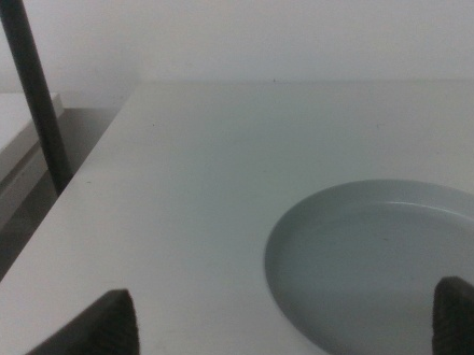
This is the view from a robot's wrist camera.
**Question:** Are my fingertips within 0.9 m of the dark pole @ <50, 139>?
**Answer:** Yes

